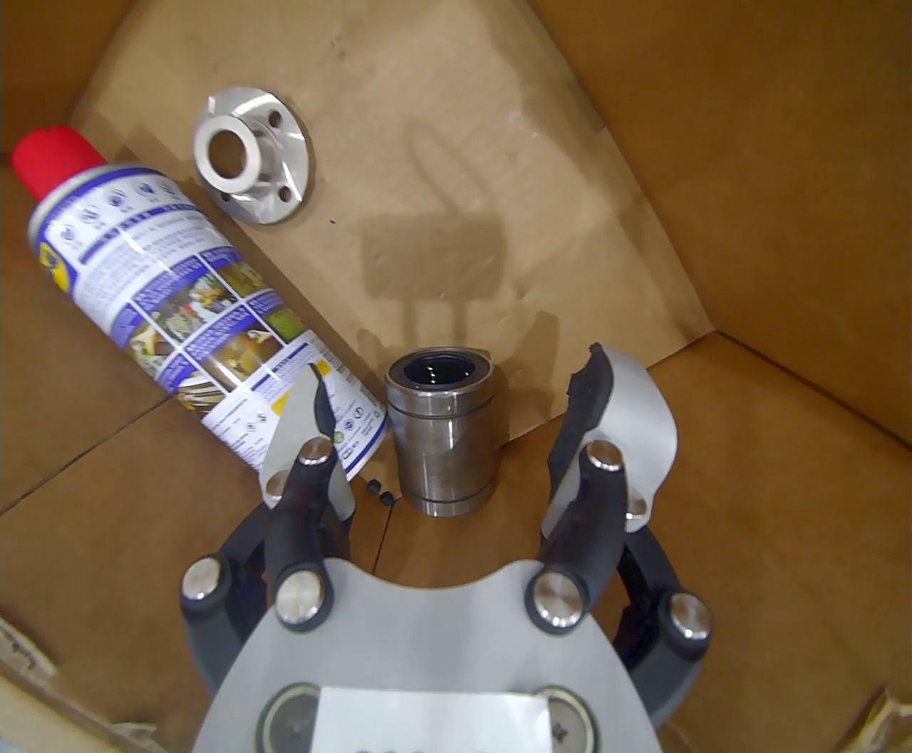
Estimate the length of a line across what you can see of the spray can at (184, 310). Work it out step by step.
Actual size ≈ 5.8 cm
Opposite edges: (134, 359), (240, 258)
Size in the image = sqrt((240 - 134)^2 + (359 - 258)^2) = 146 px
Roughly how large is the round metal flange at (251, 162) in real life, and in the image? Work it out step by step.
Actual size ≈ 5.6 cm
Opposite edges: (251, 87), (251, 222)
Size in the image = 222 - 87 = 135 px
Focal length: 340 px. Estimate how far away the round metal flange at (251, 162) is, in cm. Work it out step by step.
Depth = focal length * actual size / size in the image = 340 * 5.6 / 135 = 14.1 cm
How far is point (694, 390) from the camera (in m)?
0.146
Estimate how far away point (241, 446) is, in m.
0.145
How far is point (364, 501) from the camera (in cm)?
21.6
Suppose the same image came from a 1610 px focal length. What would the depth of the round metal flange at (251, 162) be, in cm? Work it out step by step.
Depth = focal length * actual size / size in the image = 1610 * 5.6 / 135 = 66.8 cm
